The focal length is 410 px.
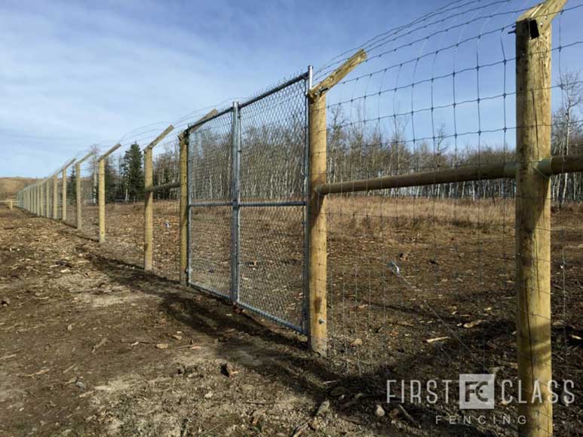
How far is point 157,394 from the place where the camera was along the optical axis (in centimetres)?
294

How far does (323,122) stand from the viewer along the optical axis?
11.5 feet

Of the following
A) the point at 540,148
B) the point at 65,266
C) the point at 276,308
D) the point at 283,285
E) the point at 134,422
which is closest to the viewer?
the point at 540,148

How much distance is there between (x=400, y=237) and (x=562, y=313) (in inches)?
373

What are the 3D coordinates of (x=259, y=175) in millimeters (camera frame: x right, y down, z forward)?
(-356, -477, 4535)

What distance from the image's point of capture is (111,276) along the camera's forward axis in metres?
7.11

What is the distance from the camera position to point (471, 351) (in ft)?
11.7

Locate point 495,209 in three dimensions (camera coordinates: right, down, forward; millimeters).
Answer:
(6326, -292, 12773)

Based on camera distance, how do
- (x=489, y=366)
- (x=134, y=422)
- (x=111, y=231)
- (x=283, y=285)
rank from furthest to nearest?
(x=111, y=231)
(x=283, y=285)
(x=489, y=366)
(x=134, y=422)

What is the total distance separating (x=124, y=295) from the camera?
19.2ft

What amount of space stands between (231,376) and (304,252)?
3.95ft

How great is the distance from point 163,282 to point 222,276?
134cm

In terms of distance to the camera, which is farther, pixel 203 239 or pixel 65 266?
pixel 65 266

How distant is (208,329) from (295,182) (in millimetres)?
1850

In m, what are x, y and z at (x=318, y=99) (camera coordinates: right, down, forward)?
(0.23, -1.01, 3.49)

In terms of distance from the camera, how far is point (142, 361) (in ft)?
11.7

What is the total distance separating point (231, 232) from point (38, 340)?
225 cm

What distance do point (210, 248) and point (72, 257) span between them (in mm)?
4441

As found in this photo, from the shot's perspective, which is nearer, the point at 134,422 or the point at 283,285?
the point at 134,422

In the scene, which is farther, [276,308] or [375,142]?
[276,308]

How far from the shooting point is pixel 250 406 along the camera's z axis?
108 inches

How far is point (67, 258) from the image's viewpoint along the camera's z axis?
872 centimetres

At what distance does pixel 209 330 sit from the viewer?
4.37 meters
